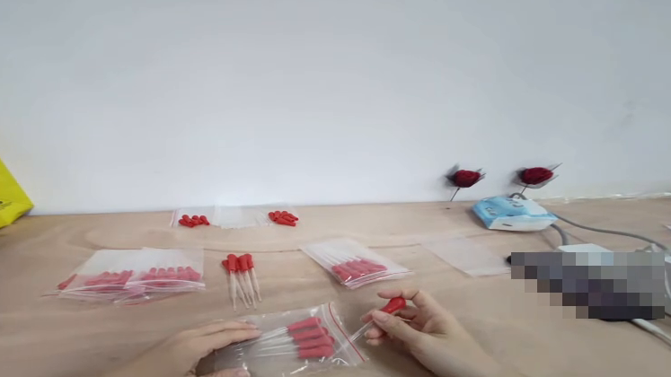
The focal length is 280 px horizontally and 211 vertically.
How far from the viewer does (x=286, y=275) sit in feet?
1.270

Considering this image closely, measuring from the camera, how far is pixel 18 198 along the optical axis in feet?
1.552

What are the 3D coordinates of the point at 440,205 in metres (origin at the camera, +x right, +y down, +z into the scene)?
(0.240, 0.063, 0.771)

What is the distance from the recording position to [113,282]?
0.940 ft

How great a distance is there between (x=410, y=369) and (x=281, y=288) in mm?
179

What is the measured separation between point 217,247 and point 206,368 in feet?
0.870

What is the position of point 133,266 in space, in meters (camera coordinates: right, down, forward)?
(-0.285, 0.142, 0.333)

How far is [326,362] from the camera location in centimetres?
23.9

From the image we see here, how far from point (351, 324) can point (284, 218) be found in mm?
320

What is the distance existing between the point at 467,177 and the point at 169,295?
698mm

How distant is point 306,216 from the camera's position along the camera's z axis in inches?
23.89

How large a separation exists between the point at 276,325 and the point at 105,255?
0.309 meters

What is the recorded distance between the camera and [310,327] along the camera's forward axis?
0.923 feet

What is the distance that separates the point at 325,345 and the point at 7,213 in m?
0.718

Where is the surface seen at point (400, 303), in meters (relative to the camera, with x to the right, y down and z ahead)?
(0.069, 0.162, 0.302)

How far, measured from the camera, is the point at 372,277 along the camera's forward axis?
37.9cm

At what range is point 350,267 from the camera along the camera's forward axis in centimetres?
39.9

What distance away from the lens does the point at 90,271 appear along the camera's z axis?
0.308 meters
